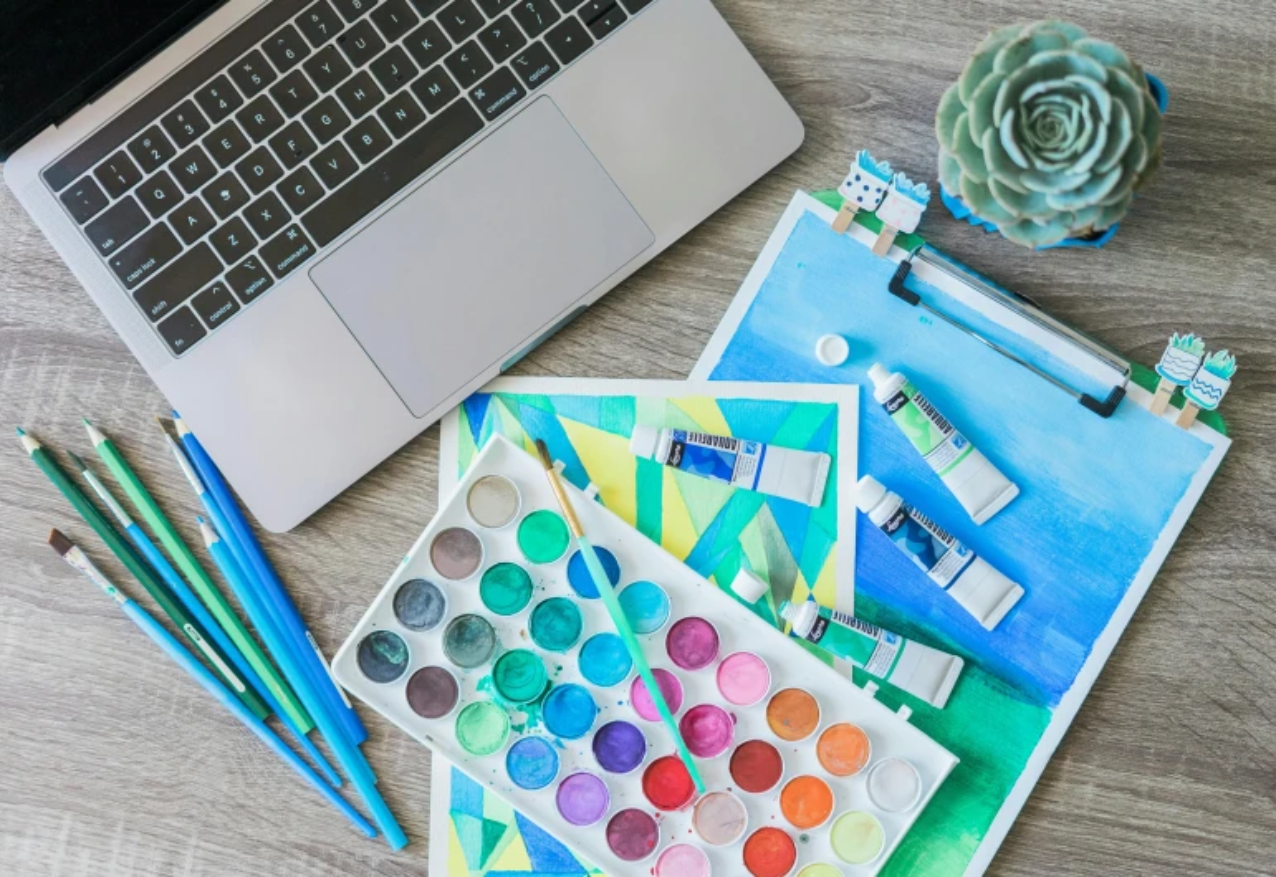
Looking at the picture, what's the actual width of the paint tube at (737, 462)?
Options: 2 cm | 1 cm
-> 2 cm
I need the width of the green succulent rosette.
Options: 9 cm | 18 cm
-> 9 cm
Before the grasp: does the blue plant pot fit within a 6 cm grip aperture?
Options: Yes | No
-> No
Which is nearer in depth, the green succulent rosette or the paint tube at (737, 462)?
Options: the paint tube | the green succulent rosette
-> the green succulent rosette
